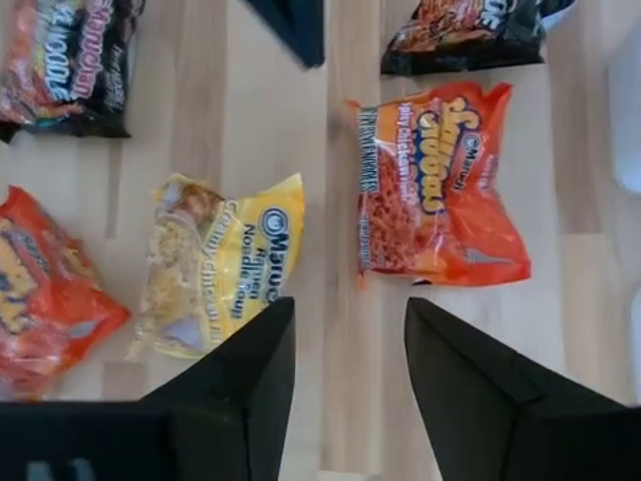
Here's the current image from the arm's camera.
For someone facing the camera, would it be right to tell them the red-orange packet seen at 441,238 is on their left compared to the dark packet seen at 67,75?
=> Yes.
If the camera image is displayed rotated a half-turn, which side, right or left, would the yellow Creamy Chicken packet seen at 223,246 be on relative to the dark packet seen at 67,75?
=> Left.
Of the red-orange packet seen at 441,238 or the yellow Creamy Chicken packet seen at 223,246, which would a left-moving sweep hit last?
=> The yellow Creamy Chicken packet.
